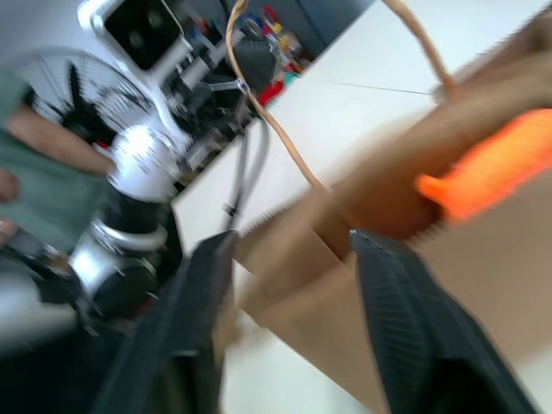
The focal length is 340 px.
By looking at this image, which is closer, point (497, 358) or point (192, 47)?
point (497, 358)

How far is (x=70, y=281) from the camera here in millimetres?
288

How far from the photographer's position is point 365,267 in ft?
0.289

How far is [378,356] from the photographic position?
77 mm

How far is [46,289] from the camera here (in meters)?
0.284

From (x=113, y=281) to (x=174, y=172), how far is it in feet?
0.345

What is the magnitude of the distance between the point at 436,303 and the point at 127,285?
28.0cm

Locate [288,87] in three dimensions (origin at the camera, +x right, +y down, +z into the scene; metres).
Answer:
(0.040, -0.275, 0.786)

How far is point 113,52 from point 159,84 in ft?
0.104

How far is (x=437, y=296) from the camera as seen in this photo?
0.065 meters

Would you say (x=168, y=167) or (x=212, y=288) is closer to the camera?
(x=212, y=288)

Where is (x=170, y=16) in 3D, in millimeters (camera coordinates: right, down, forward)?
(-62, -117, 208)

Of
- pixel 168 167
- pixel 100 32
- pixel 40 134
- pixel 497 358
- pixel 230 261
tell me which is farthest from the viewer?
pixel 40 134

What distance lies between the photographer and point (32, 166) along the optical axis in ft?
3.022

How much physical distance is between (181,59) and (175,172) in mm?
105

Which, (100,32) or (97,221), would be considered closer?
(100,32)

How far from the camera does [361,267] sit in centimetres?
9.2

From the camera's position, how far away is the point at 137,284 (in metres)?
0.298

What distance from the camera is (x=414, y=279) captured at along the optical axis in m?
0.068

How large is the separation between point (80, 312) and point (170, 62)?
221mm

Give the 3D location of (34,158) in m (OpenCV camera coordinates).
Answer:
(-0.650, -0.131, 0.924)

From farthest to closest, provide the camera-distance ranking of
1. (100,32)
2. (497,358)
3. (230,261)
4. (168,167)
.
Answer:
(168,167) > (100,32) > (230,261) > (497,358)

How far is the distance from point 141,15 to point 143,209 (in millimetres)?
148
